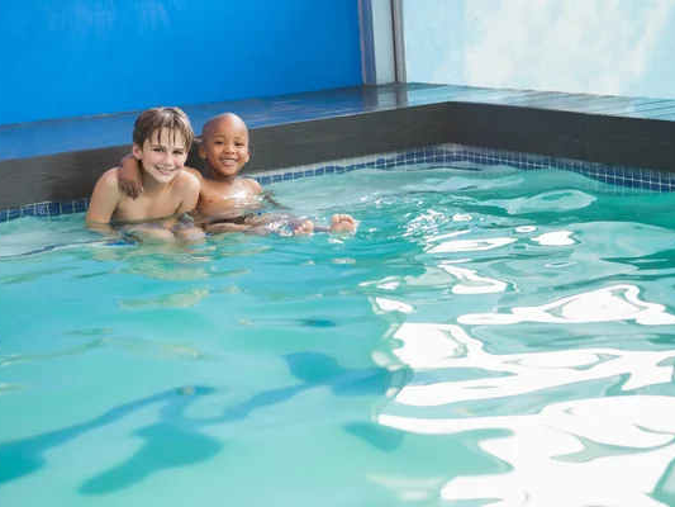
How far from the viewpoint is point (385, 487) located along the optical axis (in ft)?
6.87

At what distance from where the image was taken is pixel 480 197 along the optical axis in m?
5.01

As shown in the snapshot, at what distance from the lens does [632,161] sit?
5.00m

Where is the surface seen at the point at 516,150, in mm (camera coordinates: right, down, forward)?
(1047, -605, 5854)

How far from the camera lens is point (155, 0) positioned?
746cm

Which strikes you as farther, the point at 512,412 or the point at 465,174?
the point at 465,174

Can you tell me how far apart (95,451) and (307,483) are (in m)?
0.55

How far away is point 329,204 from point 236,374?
2405 millimetres

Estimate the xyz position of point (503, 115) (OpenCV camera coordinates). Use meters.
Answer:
(0.98, -0.81, 5.90)

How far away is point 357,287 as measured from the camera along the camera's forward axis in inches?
140

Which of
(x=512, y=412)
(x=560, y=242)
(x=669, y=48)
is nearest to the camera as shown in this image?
(x=512, y=412)

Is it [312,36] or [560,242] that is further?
[312,36]

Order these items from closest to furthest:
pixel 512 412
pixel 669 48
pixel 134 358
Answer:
pixel 512 412 < pixel 134 358 < pixel 669 48

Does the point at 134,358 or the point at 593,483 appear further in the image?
the point at 134,358

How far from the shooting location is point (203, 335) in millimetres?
3156

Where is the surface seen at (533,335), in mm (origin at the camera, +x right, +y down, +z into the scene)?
(570, 237, 2899)

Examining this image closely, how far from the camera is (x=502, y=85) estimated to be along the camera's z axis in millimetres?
7348

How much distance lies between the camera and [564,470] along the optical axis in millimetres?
2099

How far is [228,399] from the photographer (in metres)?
2.62

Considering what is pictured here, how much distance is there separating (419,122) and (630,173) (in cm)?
165

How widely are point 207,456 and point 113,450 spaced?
0.24 metres

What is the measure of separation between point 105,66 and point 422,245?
407cm

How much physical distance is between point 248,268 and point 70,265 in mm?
782
